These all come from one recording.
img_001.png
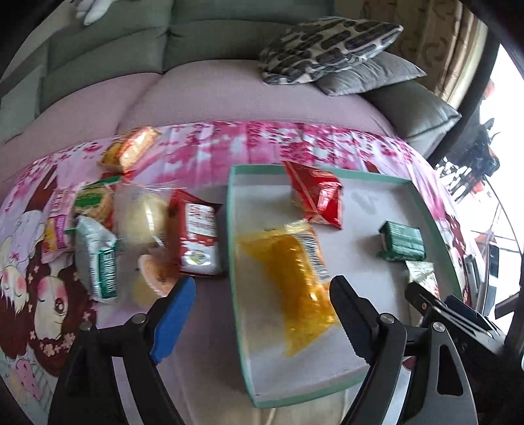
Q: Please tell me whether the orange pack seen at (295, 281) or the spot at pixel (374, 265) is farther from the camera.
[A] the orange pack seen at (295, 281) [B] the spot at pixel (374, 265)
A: [B]
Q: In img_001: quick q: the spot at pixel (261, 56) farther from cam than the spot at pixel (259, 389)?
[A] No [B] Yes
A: [B]
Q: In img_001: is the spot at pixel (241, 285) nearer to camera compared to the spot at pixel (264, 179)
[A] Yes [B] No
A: [A]
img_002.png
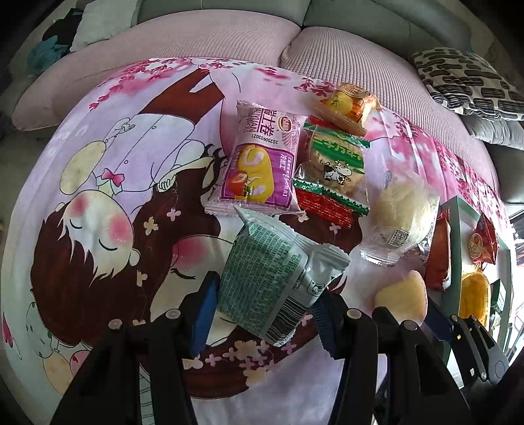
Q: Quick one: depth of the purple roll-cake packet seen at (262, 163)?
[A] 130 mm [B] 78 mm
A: [A]
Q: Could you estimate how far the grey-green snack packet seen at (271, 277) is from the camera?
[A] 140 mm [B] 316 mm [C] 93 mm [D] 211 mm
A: [C]
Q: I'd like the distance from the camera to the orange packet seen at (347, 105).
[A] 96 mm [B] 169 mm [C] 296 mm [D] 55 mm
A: [B]
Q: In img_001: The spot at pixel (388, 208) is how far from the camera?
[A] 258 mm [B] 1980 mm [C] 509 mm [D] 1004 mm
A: [A]
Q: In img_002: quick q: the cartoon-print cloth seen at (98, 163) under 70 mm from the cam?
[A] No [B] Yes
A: [A]
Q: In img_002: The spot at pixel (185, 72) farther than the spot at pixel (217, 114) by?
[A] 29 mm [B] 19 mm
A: [A]
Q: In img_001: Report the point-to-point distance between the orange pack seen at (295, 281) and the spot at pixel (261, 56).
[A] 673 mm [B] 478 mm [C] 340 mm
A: [A]
